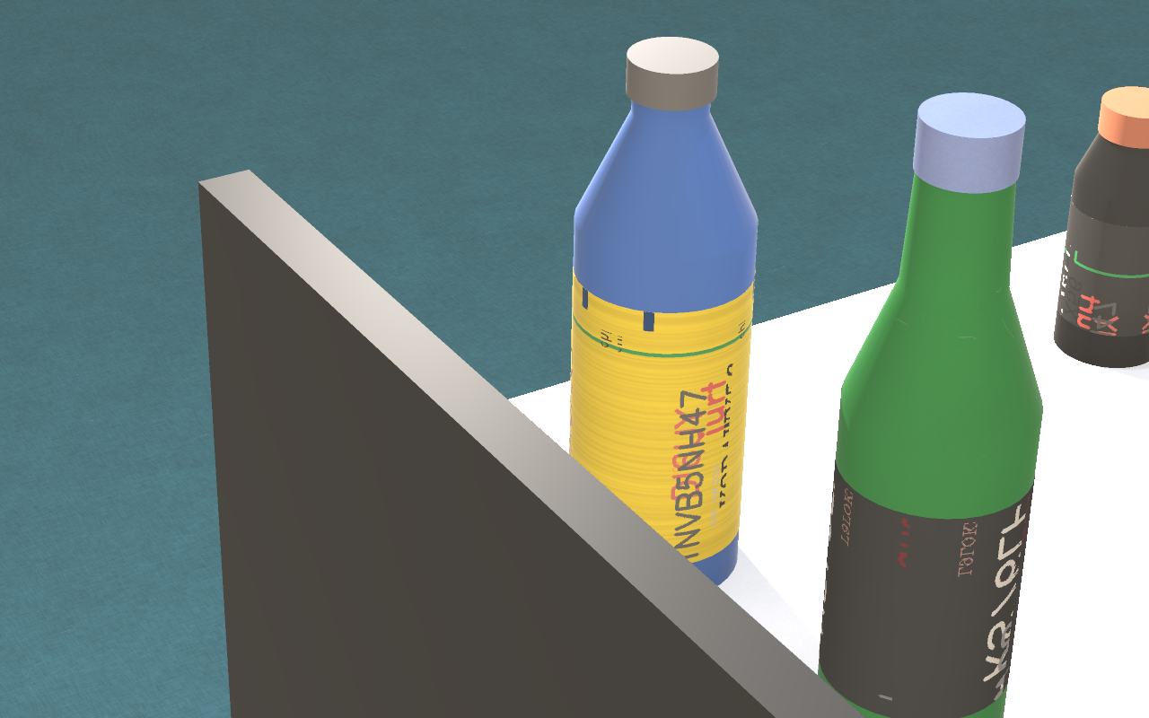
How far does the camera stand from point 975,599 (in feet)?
2.55

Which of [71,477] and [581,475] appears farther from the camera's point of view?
[71,477]

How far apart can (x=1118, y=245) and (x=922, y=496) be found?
31.4cm

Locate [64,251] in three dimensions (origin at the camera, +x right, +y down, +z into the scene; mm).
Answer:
(-593, -125, 3014)

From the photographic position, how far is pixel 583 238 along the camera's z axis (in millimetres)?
863

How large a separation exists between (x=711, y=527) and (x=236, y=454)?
0.600 feet

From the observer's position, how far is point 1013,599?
79.1cm

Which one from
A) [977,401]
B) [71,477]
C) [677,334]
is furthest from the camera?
[71,477]

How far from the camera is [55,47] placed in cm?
351.7

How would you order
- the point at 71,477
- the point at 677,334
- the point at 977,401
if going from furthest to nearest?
the point at 71,477 → the point at 677,334 → the point at 977,401

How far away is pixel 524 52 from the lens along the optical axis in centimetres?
353.1

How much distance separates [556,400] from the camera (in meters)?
1.03

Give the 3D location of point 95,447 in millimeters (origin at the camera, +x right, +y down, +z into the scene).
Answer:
(-490, 90, 2652)

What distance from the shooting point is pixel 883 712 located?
2.619 ft

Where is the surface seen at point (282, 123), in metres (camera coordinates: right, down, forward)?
(-0.375, -0.302, 3.323)

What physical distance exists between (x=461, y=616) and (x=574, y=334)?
0.387 ft

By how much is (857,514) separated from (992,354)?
0.217 feet

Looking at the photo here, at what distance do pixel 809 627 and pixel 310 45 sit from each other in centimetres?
272.1

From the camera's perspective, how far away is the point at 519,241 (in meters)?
3.06

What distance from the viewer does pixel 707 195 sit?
84.9 centimetres

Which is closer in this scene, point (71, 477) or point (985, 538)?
point (985, 538)

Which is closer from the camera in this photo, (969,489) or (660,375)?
(969,489)

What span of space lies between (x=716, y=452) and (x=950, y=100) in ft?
0.66
